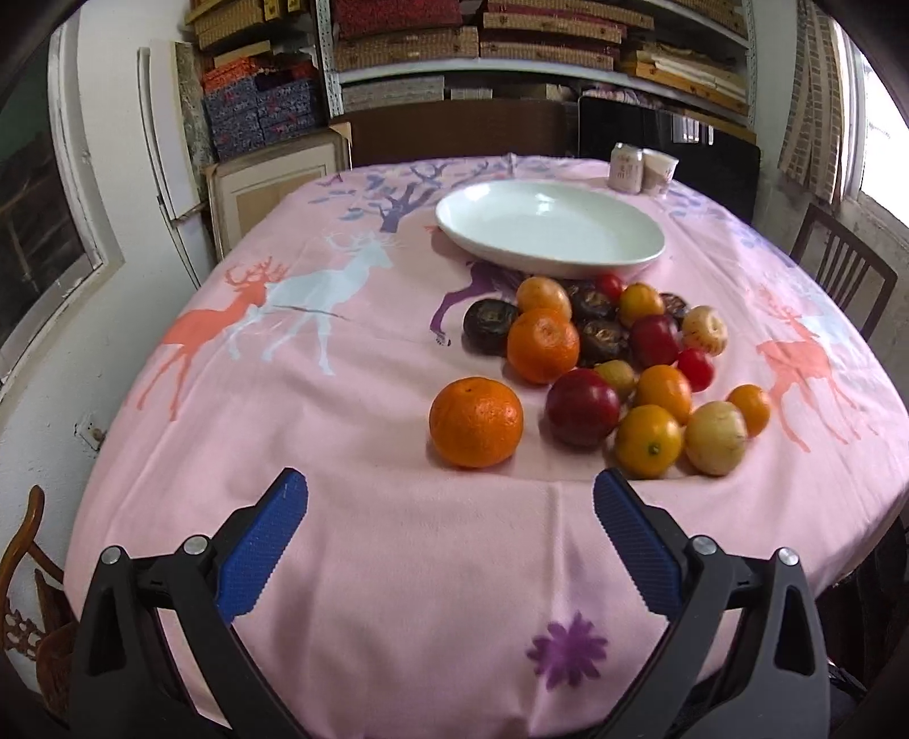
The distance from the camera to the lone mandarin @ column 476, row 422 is 6 inches.
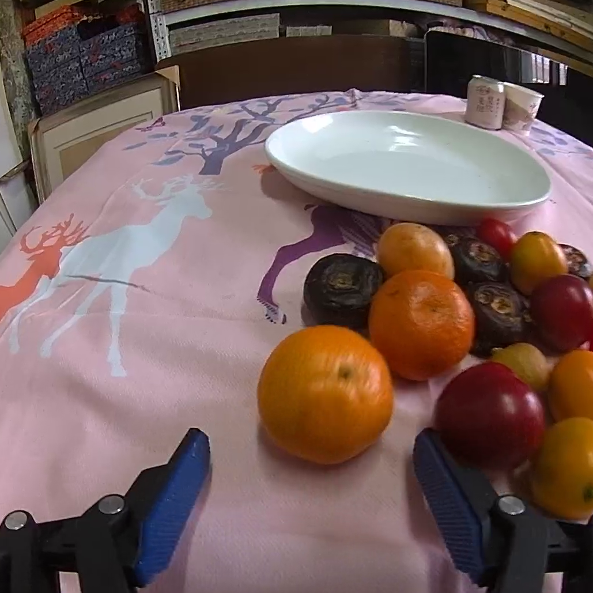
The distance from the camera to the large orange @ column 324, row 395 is 4 inches.
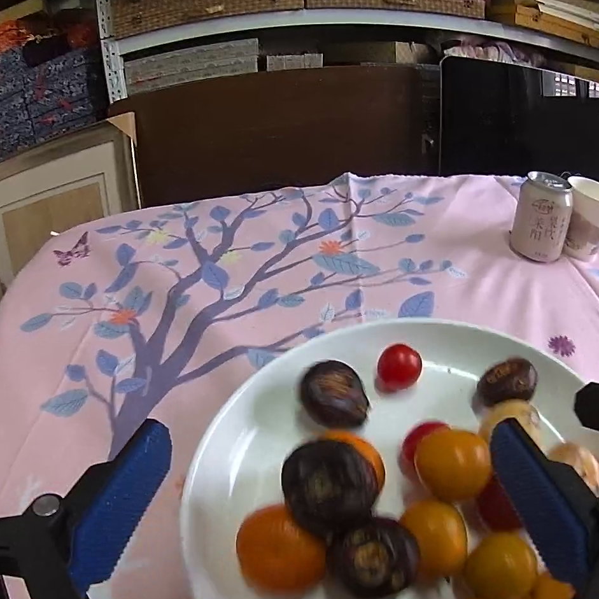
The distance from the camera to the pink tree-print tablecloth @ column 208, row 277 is 15 inches.
